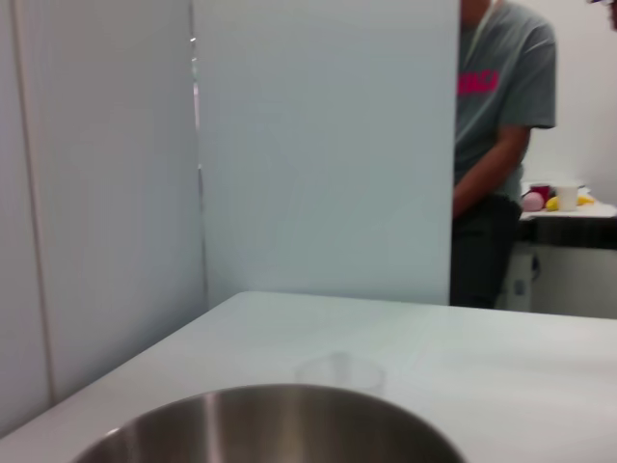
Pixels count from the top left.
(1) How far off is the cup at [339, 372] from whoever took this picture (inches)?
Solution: 20.7 inches
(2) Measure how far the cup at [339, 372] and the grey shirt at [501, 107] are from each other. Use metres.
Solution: 1.011 metres
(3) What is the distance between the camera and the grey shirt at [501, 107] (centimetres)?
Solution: 134.7 centimetres
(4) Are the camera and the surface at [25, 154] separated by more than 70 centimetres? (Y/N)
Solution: N
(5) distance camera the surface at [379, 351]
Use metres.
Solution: 0.696 metres
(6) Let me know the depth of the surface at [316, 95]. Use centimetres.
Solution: 85.6 centimetres
